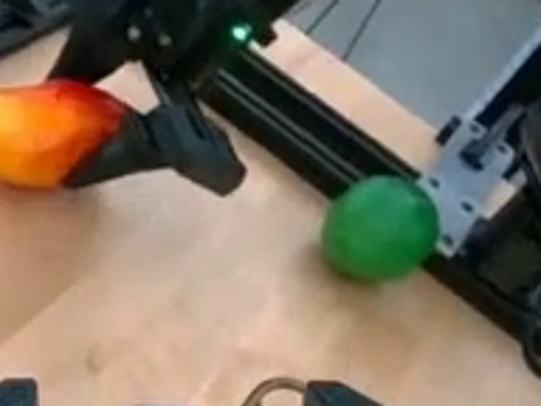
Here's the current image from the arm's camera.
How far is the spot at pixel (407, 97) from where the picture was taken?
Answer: About 2.608 m from the camera.
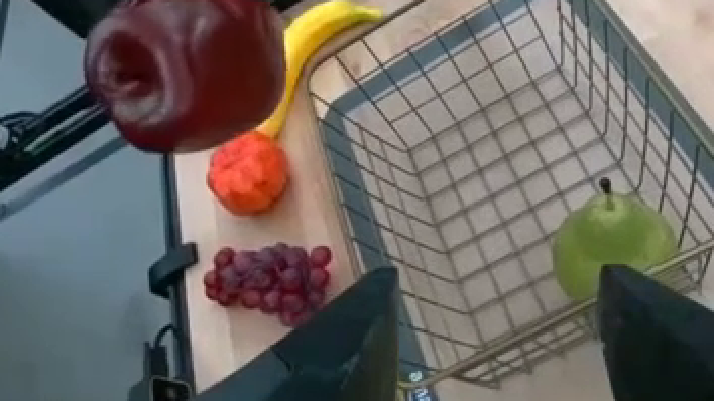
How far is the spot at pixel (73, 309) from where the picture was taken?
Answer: About 2.055 m from the camera.
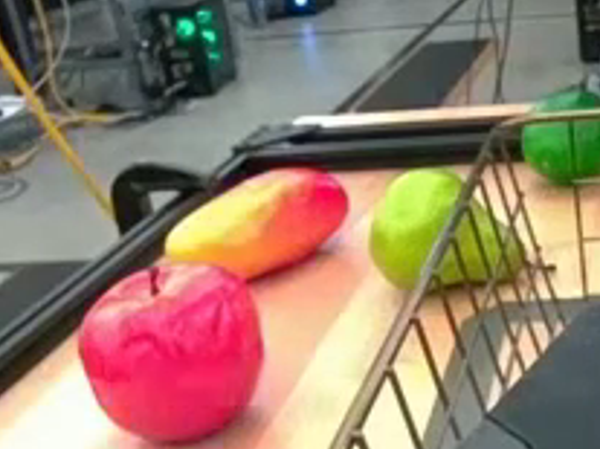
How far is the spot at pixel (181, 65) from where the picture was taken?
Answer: About 4.924 m from the camera.
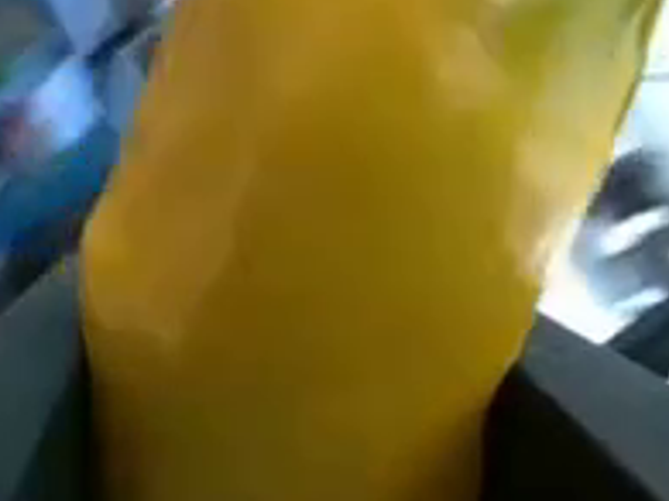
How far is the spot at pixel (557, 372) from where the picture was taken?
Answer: About 0.085 m from the camera.
